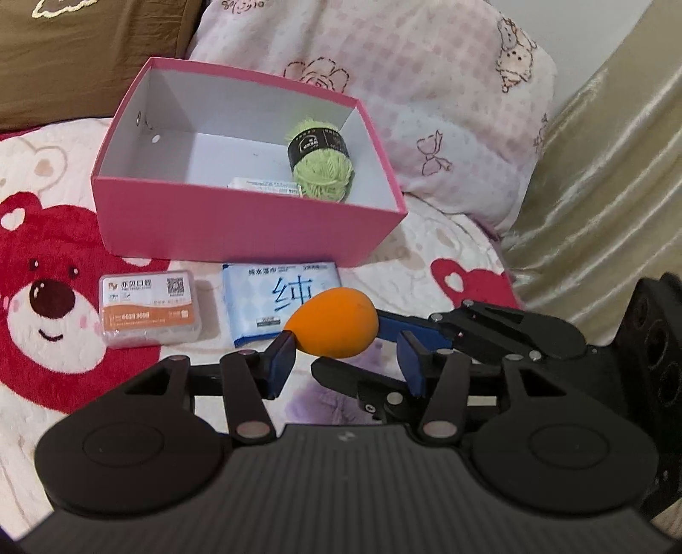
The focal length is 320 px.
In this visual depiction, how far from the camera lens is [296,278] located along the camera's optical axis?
31.1cm

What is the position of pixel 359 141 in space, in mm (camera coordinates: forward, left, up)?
(385, -19, 155)

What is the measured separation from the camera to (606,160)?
57.8 cm

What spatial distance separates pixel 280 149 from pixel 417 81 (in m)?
0.224

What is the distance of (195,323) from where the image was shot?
0.234 metres

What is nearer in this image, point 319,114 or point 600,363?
point 600,363

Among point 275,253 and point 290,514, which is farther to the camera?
point 275,253

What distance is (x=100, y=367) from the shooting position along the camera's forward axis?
7.58 inches

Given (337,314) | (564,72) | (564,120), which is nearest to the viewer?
(337,314)

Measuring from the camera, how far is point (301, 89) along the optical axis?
0.355 meters

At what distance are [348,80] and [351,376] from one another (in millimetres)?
398

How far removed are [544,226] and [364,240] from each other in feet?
2.274

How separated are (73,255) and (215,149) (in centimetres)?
22.4

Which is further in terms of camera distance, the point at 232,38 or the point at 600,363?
the point at 232,38

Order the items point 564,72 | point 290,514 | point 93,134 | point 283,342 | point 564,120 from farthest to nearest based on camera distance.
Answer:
point 564,120
point 564,72
point 93,134
point 283,342
point 290,514

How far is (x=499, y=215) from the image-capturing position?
0.548m

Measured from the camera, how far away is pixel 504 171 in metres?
0.497

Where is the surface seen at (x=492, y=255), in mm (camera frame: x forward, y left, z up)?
(519, -260, 14)

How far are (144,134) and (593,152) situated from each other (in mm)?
957

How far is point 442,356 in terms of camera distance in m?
0.102

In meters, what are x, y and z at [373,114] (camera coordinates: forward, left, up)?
(0.422, -0.040, 0.214)

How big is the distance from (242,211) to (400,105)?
31.2cm

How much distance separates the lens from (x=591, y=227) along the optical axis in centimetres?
65.1
